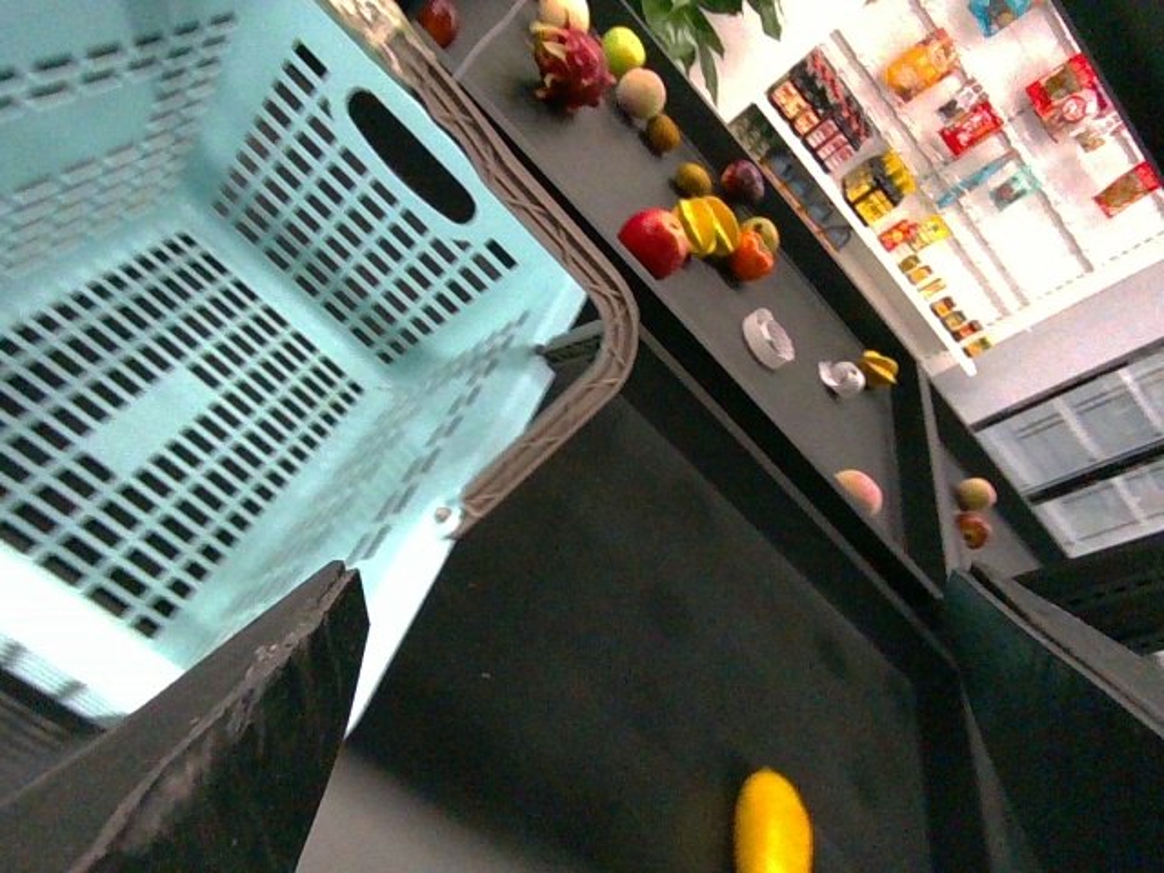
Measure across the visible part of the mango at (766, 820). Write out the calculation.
Actual size ≈ 6.9 cm
Edges: (733, 820), (810, 820)
Apparent size = 810 − 733 = 77 px
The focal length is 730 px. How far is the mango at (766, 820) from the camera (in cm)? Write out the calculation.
Depth = focal length × actual size ÷ apparent size = 730 × 6.9 ÷ 77 = 65.4 cm
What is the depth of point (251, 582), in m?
0.423
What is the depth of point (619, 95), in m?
1.236
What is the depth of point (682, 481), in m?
0.847
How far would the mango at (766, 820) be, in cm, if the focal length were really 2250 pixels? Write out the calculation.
Depth = focal length × actual size ÷ apparent size = 2250 × 6.9 ÷ 77 = 201.6 cm
